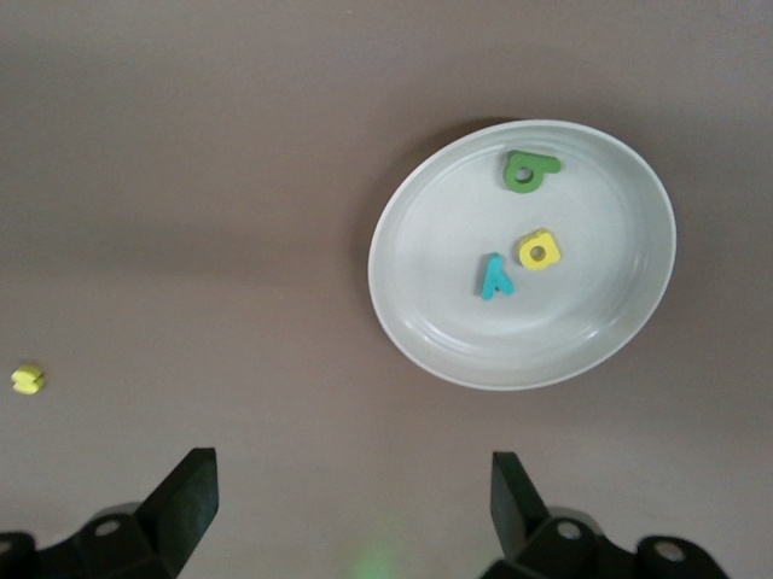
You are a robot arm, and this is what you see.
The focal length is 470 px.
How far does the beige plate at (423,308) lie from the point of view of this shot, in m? 0.346 m.
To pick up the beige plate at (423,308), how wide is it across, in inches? 7.8 in.
